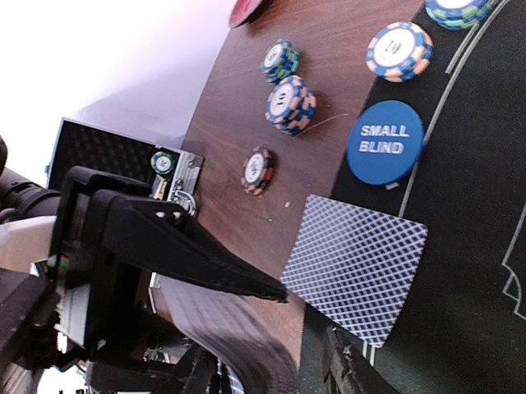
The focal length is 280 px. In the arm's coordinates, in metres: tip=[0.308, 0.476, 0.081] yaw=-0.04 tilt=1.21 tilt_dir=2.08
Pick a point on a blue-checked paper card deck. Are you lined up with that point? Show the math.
Blue-checked paper card deck: pixel (353, 263)
Where the gripper would land if lowered vertically: (271, 344)
Gap right in the picture ≈ -0.002 m
Gap up in the picture ≈ 0.039 m
Picture right, in the arm's axes = (cos(yaw), sin(yaw)) = (cos(-0.04), sin(-0.04)) = (0.999, -0.040)
Picture up, in the arm's axes = (-sin(yaw), cos(yaw)) = (0.040, 0.999)
Move = gap right × picture right + gap up × picture up = -0.002 × (0.999, -0.040) + 0.039 × (0.040, 0.999) = (0.000, 0.039) m
New position = tip + move = (0.308, 0.476) + (0.000, 0.039) = (0.308, 0.515) m
Length of the move = √(0.000² + 0.039²) = 0.039 m
Lined up (within 0.02 m)? 0.039 ≥ 0.02, so no
